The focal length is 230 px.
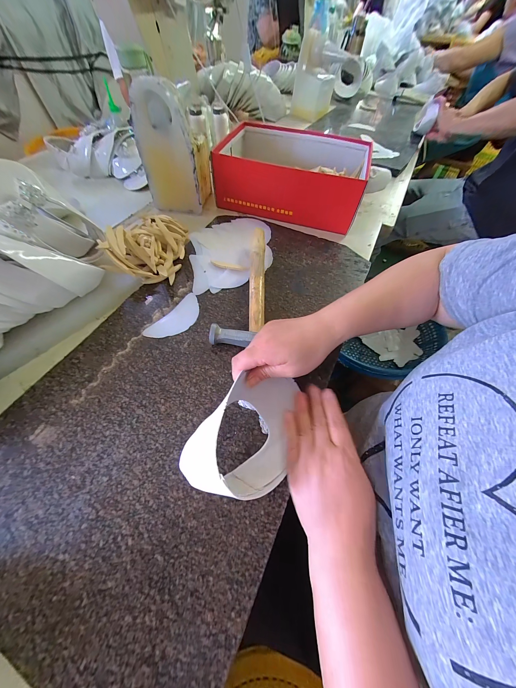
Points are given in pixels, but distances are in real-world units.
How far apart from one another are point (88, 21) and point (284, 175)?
2.475 meters

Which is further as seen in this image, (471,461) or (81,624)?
(81,624)

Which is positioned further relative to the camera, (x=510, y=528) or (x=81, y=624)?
(x=81, y=624)

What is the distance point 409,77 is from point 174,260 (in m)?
2.006

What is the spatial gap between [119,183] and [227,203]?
33.6 centimetres

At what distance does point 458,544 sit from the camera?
14.3 cm

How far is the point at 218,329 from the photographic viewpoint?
0.314 metres

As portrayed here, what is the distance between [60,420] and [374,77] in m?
2.086

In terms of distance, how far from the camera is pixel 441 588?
0.457ft

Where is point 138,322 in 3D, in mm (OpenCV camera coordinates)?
(-183, -33, 347)

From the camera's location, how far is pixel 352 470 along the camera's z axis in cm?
21.4

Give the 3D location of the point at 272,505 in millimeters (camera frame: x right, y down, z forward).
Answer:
(15, 166, 234)

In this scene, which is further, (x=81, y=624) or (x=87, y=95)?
(x=87, y=95)

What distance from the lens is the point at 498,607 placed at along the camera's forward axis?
0.118m

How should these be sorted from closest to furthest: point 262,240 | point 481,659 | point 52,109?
point 481,659 → point 262,240 → point 52,109

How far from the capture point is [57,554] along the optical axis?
20.9 centimetres

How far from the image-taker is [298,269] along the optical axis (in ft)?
1.391

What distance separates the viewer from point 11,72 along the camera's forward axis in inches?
54.92

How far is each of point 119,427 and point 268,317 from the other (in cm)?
24.8

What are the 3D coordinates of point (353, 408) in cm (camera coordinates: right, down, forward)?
(15.4, 10.5, 36.5)

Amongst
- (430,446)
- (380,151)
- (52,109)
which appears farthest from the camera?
(52,109)

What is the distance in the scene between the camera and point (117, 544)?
0.701ft

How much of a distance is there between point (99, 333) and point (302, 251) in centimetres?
38.3
